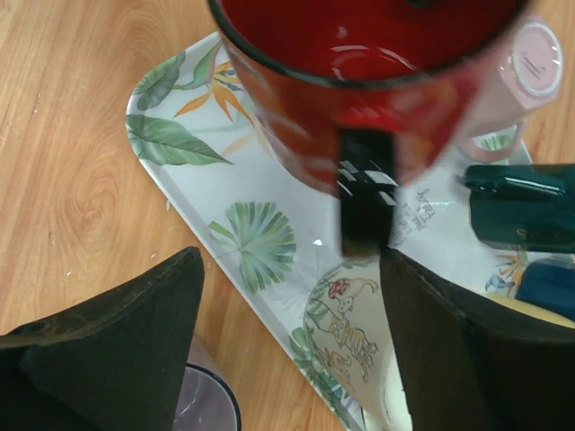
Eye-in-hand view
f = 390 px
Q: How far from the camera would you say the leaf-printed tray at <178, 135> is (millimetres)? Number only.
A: 274
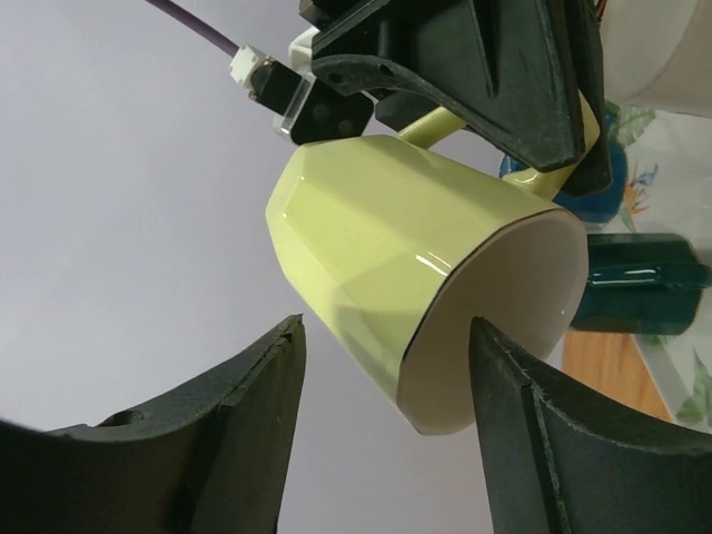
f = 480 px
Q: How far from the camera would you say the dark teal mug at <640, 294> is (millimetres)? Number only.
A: 336
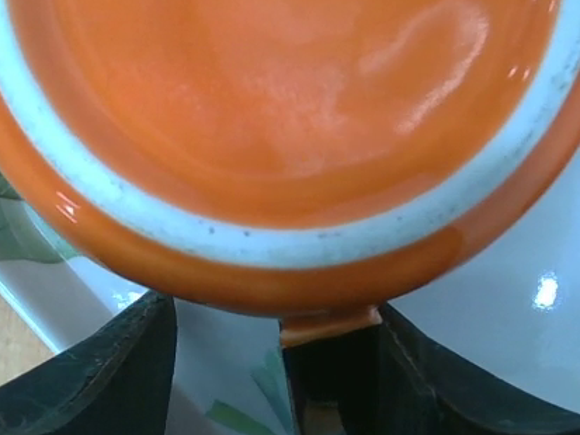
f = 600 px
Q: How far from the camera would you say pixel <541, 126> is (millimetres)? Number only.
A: 70
